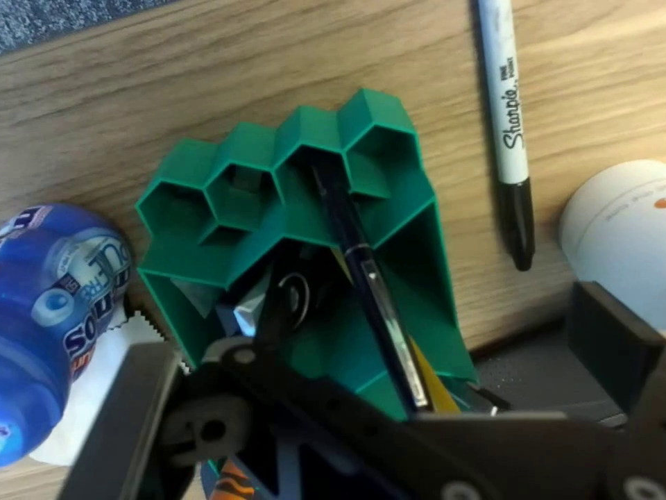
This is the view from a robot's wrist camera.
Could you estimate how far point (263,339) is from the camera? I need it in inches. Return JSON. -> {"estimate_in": 4.8}
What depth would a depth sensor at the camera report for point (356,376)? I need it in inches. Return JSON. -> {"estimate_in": 7.0}
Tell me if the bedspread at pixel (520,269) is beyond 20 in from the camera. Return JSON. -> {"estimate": null}
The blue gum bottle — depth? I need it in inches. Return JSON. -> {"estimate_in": 6.1}
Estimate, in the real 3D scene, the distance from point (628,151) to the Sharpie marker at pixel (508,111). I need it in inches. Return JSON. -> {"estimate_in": 2.4}
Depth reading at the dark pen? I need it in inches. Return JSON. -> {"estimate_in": 6.3}
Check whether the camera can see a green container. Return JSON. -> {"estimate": true}
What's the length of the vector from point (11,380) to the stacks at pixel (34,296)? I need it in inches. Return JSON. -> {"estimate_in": null}
